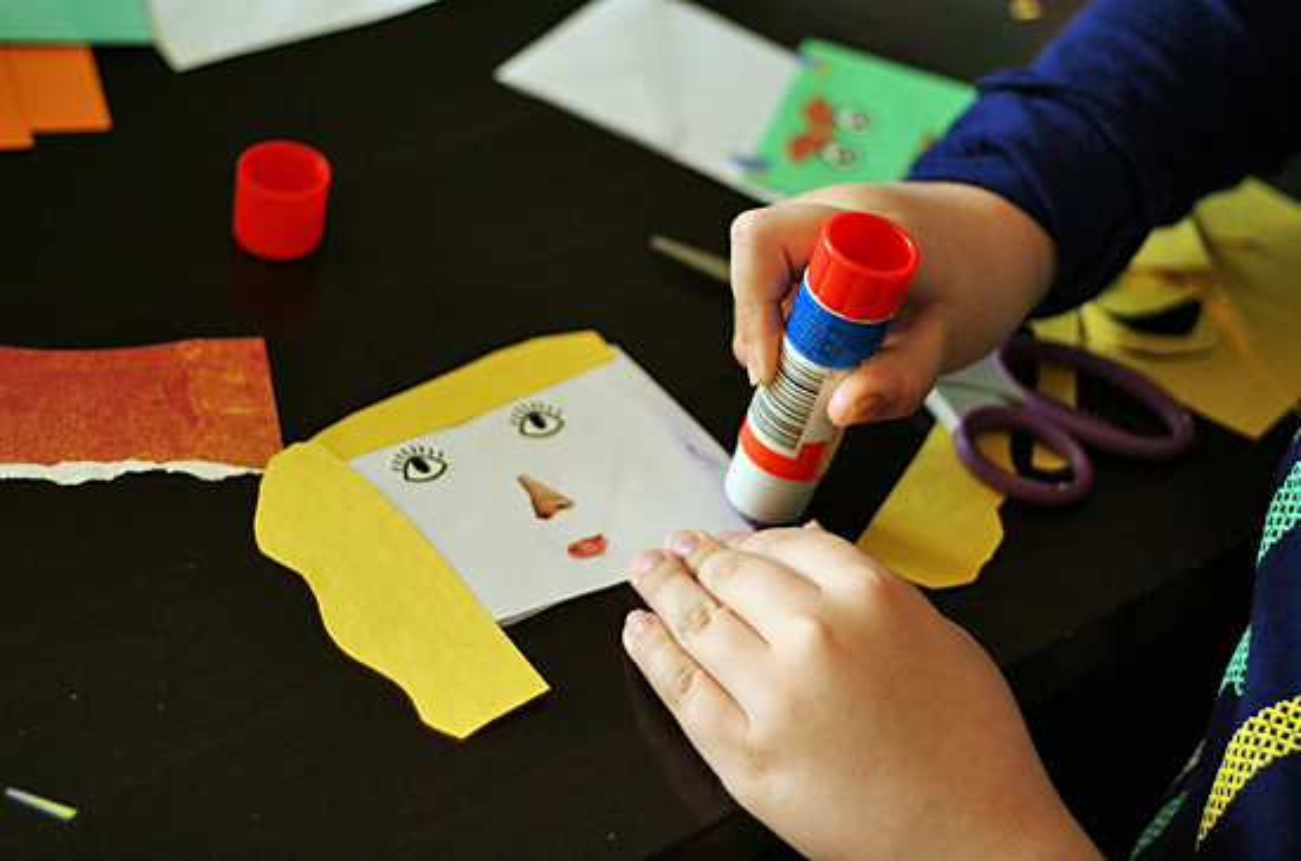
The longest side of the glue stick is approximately 9 centimeters.
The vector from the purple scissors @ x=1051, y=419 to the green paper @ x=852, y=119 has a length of 19 centimeters.
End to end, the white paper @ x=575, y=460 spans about 10 centimeters.
